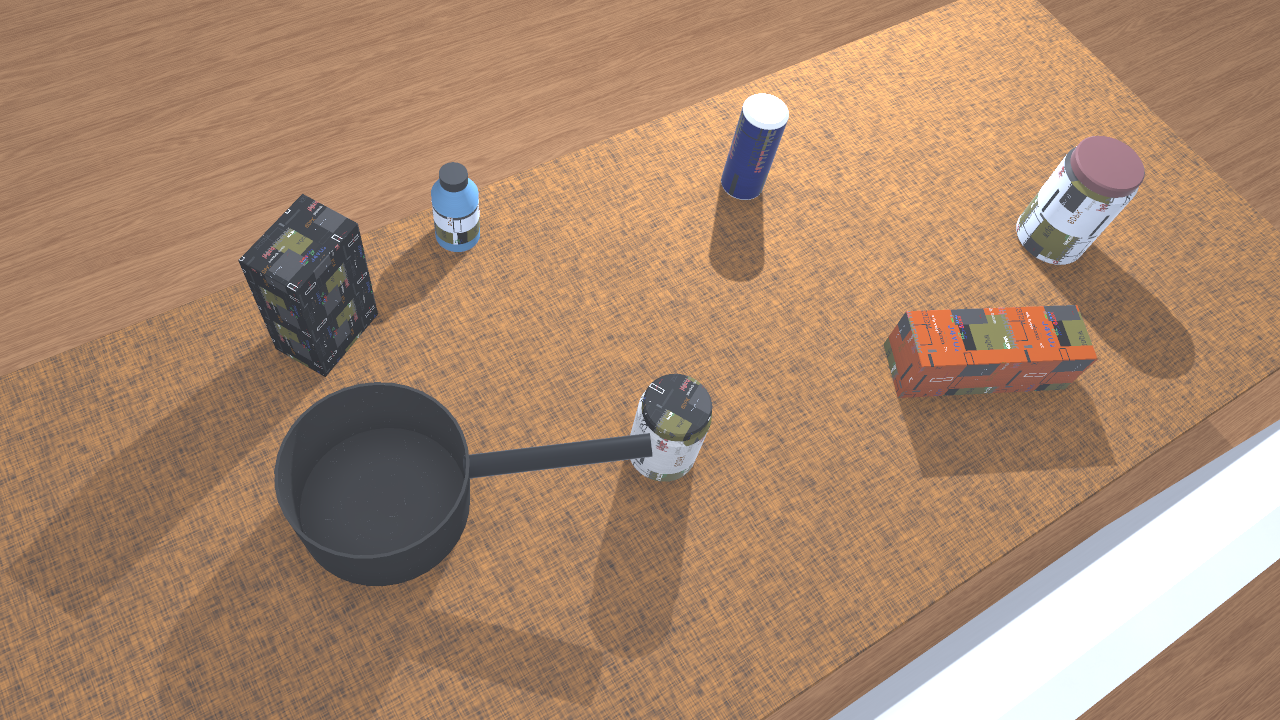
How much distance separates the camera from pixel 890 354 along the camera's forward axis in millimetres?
1091

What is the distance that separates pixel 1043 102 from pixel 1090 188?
305 millimetres

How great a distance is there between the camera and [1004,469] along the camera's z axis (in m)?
1.05

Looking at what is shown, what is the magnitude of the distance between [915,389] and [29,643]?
89.2 cm

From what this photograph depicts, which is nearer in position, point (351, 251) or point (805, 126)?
point (351, 251)

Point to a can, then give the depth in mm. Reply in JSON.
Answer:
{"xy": [754, 145], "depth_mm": 1098}

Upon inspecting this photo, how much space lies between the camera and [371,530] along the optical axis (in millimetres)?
931

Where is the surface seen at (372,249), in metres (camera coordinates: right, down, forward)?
(-0.301, -0.124, 1.089)

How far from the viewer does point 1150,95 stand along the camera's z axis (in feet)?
7.88

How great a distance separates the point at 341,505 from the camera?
939mm

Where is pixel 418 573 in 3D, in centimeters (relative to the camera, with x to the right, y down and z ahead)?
(-20.9, 20.1, 91.1)

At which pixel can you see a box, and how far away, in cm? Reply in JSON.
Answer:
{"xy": [311, 284], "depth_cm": 88.3}

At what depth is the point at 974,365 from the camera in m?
1.02

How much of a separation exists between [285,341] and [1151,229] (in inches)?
41.79

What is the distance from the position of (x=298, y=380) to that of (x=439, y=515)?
0.21 m

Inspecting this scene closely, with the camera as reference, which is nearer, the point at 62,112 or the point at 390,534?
the point at 390,534

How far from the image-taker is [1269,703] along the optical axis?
168.7 centimetres

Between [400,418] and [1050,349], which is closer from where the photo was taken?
[400,418]

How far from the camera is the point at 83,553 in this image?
35.14 inches
